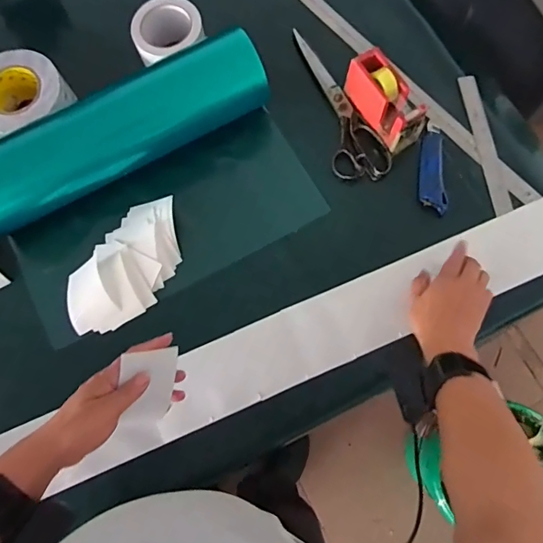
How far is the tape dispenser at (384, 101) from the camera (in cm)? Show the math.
Opposite edges: (351, 60), (415, 141)
Real size across the line of sight ≈ 15.5 cm
Apparent size = √((415 − 351)² + (141 − 60)²) = 103 px
Focal length ≈ 450 px
Depth = focal length × real size ÷ apparent size = 450 × 15.5 ÷ 103 = 67.7 cm
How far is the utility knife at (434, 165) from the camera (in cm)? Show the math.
Opposite edges: (431, 126), (439, 216)
Real size across the line of sight ≈ 13.5 cm
Apparent size = √((439 − 431)² + (216 − 126)²) = 90 px
Depth = focal length × real size ÷ apparent size = 450 × 13.5 ÷ 90 = 67.5 cm
